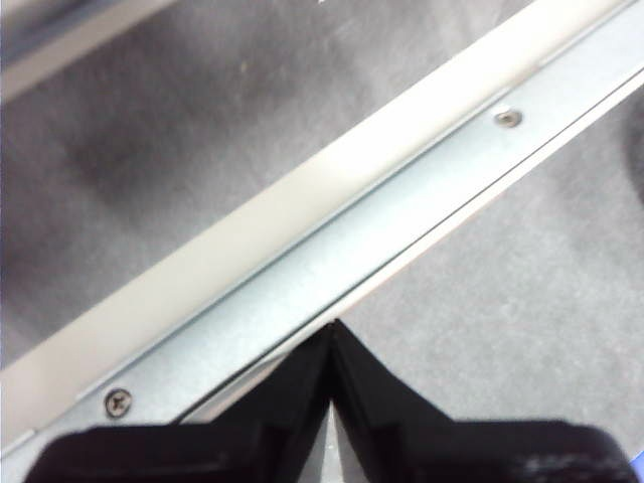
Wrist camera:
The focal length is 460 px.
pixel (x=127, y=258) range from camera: 24cm
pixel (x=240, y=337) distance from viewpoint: 12cm
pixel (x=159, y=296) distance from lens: 13cm
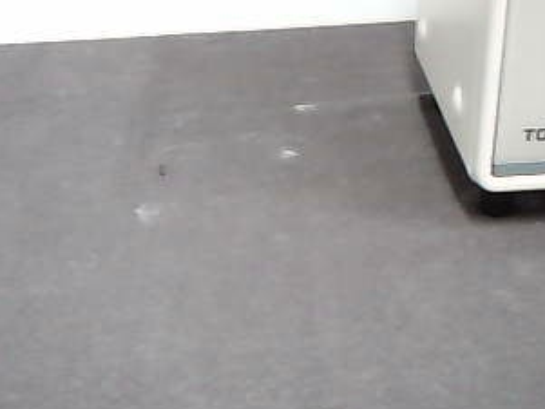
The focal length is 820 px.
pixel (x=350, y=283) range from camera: 38cm
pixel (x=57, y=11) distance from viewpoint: 72cm
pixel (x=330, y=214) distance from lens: 44cm
